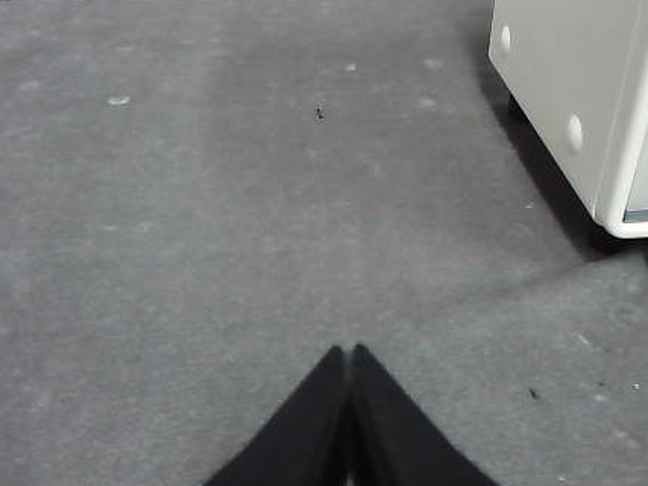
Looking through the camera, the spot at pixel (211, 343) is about 0.299 meters away.
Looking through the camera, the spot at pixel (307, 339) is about 0.300 meters away.
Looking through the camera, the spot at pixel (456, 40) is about 0.582 meters away.
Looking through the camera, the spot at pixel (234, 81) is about 0.523 meters away.
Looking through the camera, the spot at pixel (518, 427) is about 0.260 meters away.
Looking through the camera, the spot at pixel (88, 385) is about 0.284 meters away.
